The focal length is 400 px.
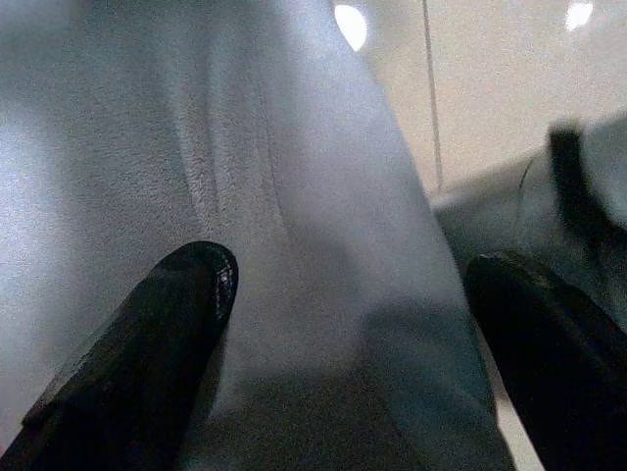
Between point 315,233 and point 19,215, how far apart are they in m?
0.072

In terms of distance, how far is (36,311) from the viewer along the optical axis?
93 millimetres

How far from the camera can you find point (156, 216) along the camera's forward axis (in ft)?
0.323

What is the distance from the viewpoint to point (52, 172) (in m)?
0.099

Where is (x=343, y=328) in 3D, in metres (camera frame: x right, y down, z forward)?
(0.007, 0.022, 0.095)

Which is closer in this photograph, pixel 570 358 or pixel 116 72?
pixel 570 358

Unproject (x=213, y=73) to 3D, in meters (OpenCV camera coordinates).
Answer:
(-0.027, -0.043, 0.106)

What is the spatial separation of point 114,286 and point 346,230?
0.057 m

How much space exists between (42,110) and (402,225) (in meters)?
0.095

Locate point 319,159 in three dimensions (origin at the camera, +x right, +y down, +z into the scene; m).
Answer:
(0.001, -0.020, 0.108)

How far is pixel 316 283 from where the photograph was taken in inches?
3.92

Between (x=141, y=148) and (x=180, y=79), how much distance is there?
21 mm

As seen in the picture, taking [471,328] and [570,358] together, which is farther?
[471,328]

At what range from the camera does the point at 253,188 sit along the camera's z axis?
10.5 centimetres

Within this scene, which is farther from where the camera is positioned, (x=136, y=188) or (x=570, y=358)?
(x=136, y=188)

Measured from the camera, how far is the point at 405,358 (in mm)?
91

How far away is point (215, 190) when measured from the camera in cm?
10.3

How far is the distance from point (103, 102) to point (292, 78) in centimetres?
5.1

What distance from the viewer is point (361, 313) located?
0.315 feet

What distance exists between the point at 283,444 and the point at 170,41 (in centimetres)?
10.6

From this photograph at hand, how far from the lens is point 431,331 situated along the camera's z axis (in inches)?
3.66
